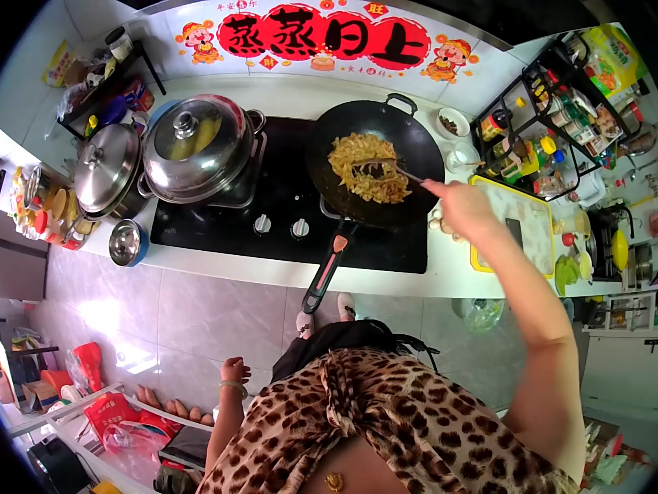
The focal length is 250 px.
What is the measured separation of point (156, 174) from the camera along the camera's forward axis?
42.3cm

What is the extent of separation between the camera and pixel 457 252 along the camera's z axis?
0.630 metres

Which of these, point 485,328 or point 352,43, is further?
point 485,328

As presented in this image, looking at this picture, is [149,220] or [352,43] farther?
[149,220]

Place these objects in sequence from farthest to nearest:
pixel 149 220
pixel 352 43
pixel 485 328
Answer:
pixel 485 328 > pixel 149 220 > pixel 352 43

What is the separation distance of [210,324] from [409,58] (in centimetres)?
144.9

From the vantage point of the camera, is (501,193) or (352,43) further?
(501,193)

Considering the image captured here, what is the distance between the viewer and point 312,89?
67.4cm

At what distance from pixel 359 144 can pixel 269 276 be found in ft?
1.257

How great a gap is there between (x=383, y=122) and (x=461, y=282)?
1.551 ft

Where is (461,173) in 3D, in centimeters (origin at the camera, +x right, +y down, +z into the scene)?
(40.9, -22.9, 68.3)

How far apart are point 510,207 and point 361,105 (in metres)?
0.589

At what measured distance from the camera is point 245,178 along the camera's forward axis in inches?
24.29

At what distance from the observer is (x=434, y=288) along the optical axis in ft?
2.040

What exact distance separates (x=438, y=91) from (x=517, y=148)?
0.301 meters

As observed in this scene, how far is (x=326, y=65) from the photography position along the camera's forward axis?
1.931ft

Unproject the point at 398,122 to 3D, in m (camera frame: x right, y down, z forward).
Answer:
(0.171, -0.315, 0.564)

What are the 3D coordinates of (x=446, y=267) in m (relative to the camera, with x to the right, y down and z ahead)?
(0.315, 0.055, 0.627)

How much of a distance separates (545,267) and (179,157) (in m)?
1.185

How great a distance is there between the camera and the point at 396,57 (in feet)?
1.717

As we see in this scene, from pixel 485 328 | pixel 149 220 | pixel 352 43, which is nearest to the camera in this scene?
pixel 352 43

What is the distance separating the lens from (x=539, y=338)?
244 millimetres

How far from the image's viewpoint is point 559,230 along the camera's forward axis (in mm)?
703
